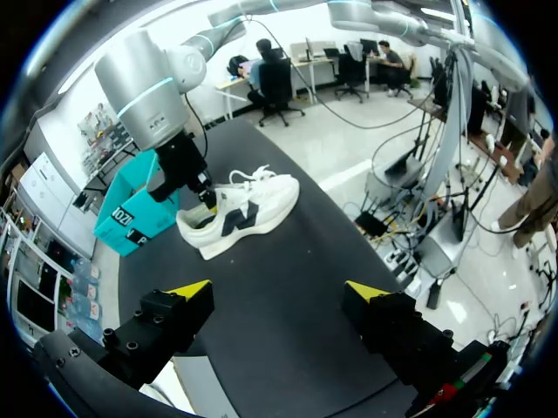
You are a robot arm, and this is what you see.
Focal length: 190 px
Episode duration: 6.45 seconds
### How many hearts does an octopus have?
An octopus has three hearts.

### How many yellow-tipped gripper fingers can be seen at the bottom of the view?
There are two yellow-tipped gripper fingers.

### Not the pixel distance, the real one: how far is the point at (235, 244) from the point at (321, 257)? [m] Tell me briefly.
Around 0.192 meters, point to point.

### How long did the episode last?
The episode lasted 6.45 seconds.

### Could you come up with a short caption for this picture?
Robot arm reaching for a sneaker in a lab

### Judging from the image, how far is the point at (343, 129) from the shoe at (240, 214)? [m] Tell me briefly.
About 2.161 meters, straight-line.

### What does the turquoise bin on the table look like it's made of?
Probably plastic

